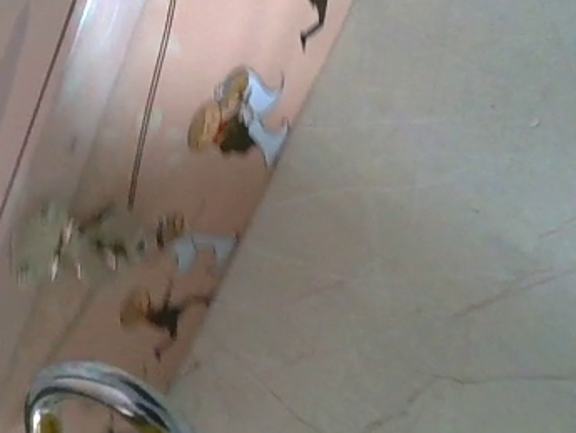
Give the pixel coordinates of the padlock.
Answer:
[112, 392]

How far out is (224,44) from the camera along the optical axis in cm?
16.8

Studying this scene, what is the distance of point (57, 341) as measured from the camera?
17.1 cm

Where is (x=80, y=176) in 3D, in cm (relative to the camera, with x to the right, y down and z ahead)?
(-4.9, -1.0, 15.3)

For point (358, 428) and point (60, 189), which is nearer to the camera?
point (60, 189)

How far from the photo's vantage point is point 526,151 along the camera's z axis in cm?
16.5

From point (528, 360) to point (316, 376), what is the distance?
58 mm

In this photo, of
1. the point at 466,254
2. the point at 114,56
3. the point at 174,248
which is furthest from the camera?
the point at 174,248

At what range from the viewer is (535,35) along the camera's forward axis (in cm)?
16.7

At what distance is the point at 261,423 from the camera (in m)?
0.199

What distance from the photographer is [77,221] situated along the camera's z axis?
0.158 meters

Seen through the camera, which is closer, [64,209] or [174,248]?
[64,209]

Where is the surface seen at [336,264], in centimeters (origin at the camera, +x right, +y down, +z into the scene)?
(1.3, 1.4, 19.1)

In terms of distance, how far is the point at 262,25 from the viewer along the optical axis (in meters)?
0.176

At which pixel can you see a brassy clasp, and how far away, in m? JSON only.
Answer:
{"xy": [74, 244], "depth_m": 0.160}

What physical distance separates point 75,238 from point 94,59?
0.045 metres

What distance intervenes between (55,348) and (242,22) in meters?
0.100

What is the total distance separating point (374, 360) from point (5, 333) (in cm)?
9.8

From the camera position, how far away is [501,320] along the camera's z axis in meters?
0.163
